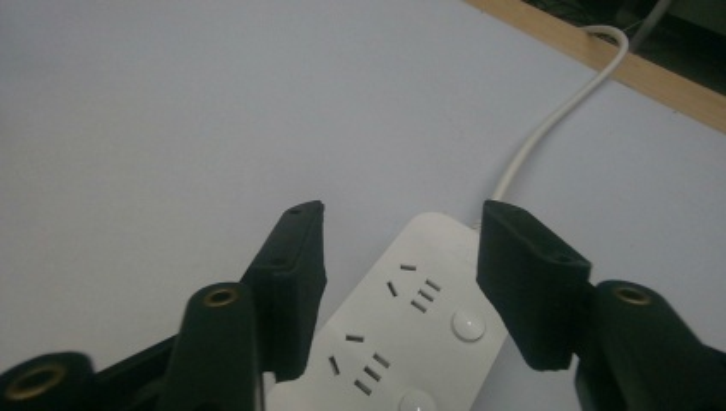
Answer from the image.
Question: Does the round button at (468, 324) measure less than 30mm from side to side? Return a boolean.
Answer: True

